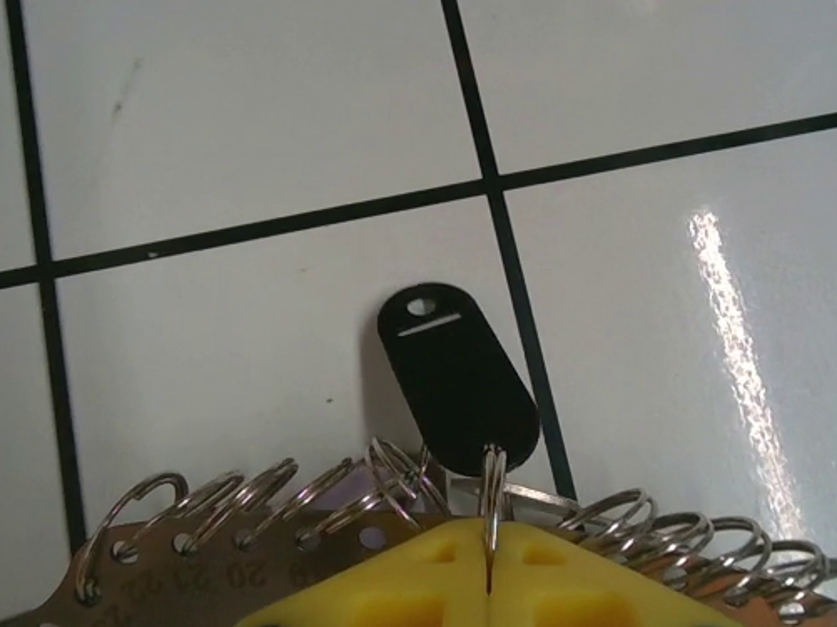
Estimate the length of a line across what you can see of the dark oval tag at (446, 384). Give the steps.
True size ≈ 2.2 cm
Opposite edges: (408, 404), (506, 354)
Size in the image = √((506 − 408)² + (404 − 354)²) = 110 px
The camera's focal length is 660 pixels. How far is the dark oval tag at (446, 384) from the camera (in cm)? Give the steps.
Distance = focal length × true size ÷ size in the image = 660 × 2.2 ÷ 110 = 13.2 cm
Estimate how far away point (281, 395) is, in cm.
14.1
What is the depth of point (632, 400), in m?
0.146
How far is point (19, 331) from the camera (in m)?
0.140
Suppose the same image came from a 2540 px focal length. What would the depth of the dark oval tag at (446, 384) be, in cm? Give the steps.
Distance = focal length × true size ÷ size in the image = 2540 × 2.2 ÷ 110 = 50.8 cm
